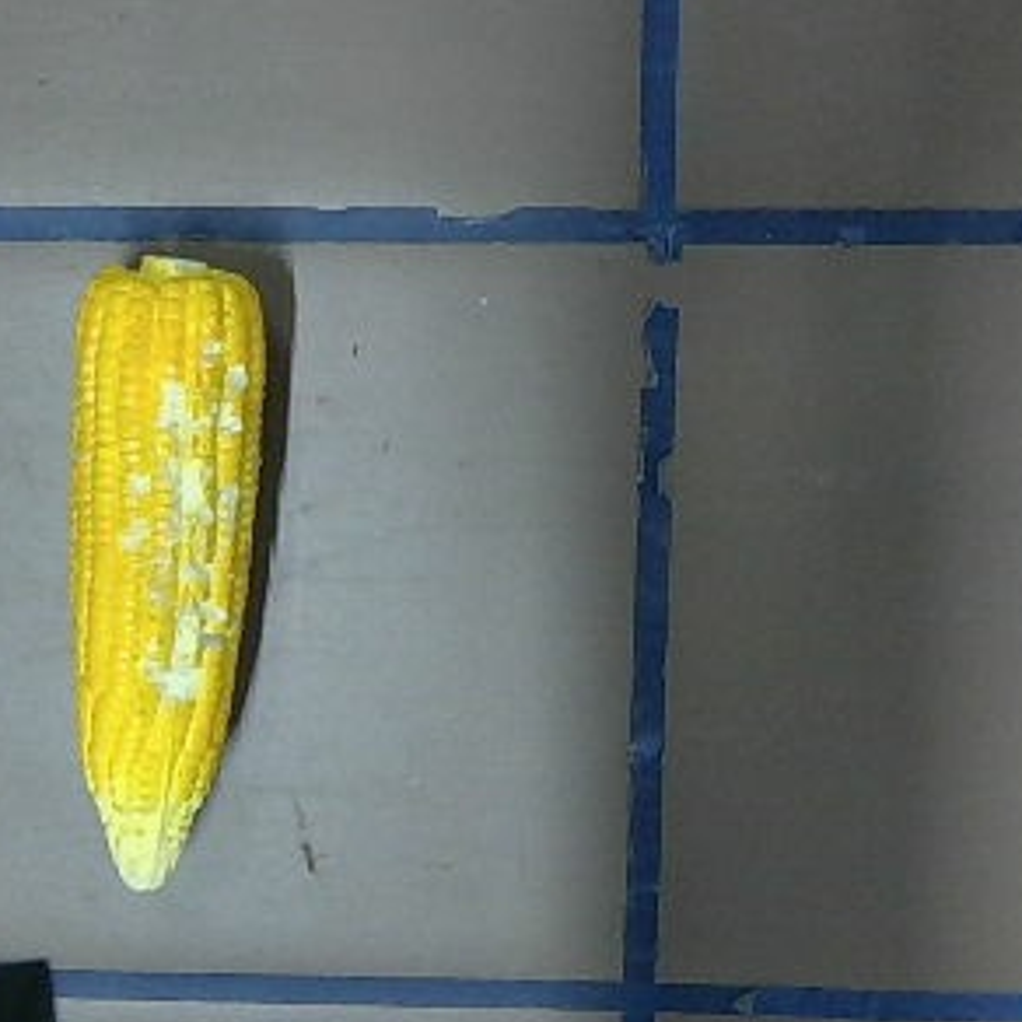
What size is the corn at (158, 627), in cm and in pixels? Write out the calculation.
Real size ~ 18.3 cm
Endpoints: (147, 887), (175, 262)
Apparent size = sqrt((175 - 147)**2 + (887 - 262)**2) = 626 px
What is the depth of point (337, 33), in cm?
44.9
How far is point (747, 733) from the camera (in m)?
0.48
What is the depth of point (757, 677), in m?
0.48
